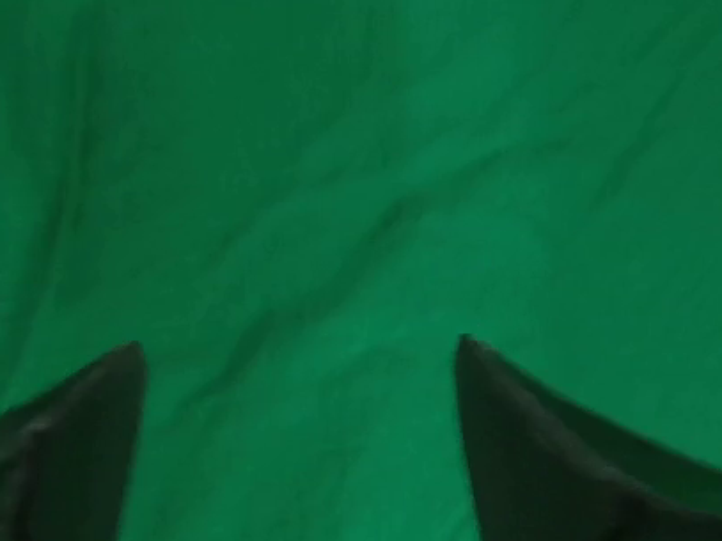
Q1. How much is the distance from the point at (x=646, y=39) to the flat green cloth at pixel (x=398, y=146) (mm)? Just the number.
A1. 118

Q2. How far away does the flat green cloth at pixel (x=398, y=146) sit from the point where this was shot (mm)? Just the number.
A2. 262

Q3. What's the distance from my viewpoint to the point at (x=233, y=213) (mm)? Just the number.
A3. 244

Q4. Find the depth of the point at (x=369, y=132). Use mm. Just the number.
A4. 257

